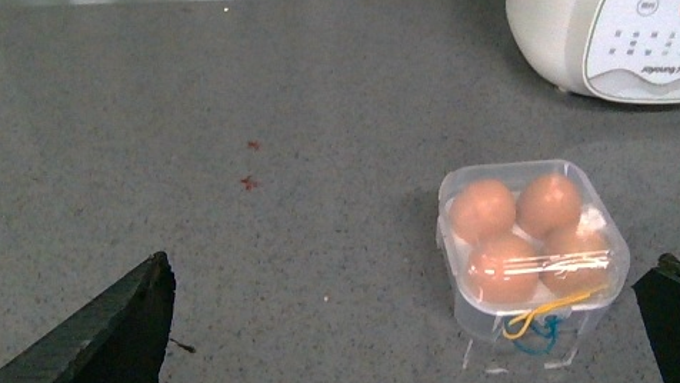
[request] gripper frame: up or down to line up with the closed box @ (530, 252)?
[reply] Down
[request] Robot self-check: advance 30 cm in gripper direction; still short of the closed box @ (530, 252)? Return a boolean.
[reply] False
